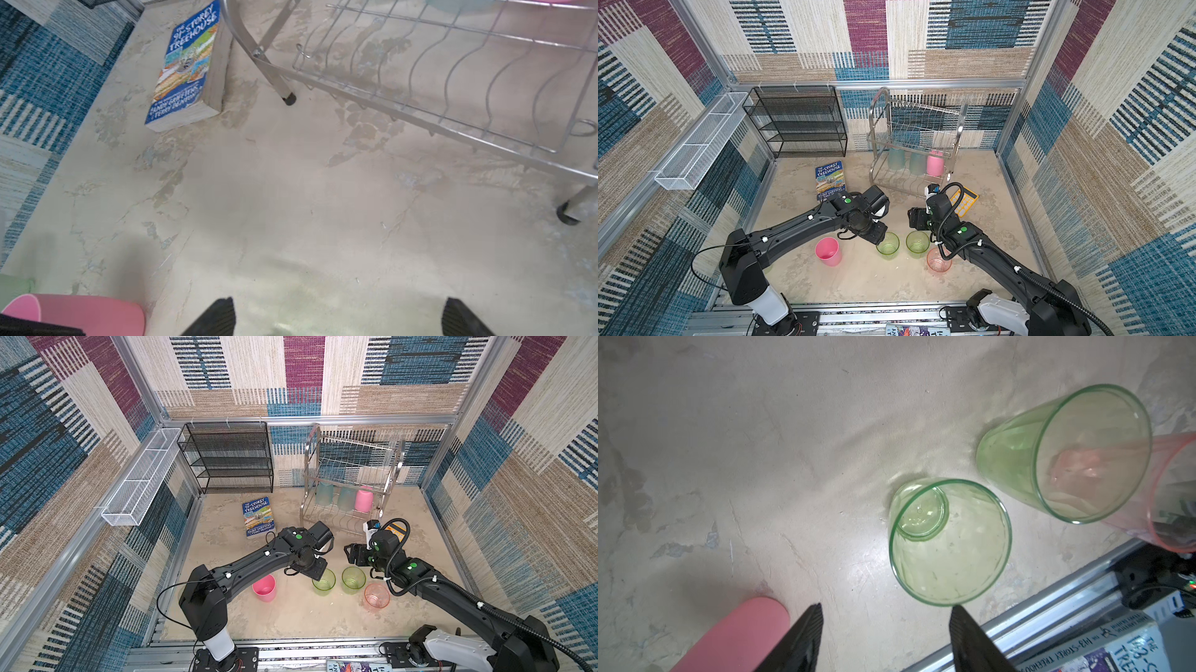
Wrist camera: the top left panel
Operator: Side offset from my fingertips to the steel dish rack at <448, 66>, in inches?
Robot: Maybe 4.9 inches to the right.
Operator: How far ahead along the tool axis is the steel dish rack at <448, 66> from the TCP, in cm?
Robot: 24.6 centimetres forward.
